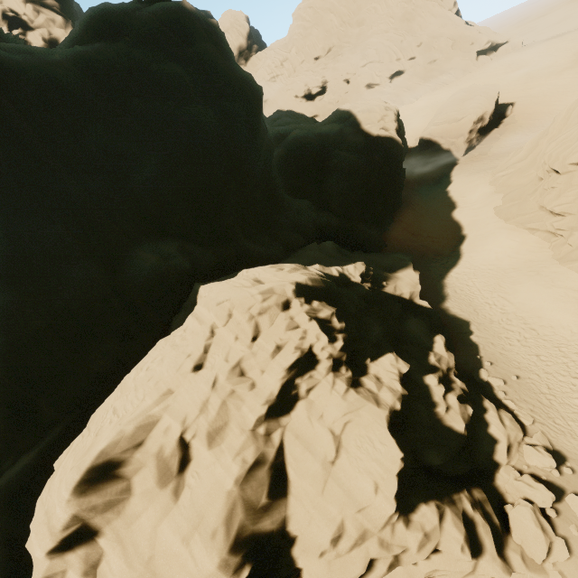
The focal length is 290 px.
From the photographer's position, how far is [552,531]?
1050 centimetres

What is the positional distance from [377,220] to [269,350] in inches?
965

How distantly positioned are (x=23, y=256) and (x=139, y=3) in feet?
78.8

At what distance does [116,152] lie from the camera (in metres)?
20.8

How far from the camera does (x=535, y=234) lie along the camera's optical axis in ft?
73.9

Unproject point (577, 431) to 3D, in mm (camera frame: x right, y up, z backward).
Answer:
(13471, -6641, -13492)

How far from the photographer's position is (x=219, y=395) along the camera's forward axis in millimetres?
10039

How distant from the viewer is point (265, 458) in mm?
9469

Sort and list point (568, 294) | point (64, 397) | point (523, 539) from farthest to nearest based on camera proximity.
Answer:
point (568, 294) → point (64, 397) → point (523, 539)

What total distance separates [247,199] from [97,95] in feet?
39.6

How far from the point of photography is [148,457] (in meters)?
8.76

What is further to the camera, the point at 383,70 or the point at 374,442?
the point at 383,70

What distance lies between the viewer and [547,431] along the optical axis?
13734 mm

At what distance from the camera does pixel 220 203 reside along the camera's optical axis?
20.8 m

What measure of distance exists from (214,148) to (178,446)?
750 inches

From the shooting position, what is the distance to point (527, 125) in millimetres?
35656

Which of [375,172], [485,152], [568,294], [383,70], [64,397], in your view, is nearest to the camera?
[64,397]

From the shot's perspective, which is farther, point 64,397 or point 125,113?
point 125,113

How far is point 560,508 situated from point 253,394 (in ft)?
41.7

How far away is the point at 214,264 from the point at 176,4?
64.5 feet

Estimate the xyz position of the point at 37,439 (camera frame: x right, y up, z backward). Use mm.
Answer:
(-11865, -7093, -13633)

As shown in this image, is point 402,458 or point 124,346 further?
point 124,346

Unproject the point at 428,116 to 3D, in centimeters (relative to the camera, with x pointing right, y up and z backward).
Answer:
(2333, 2891, -4831)
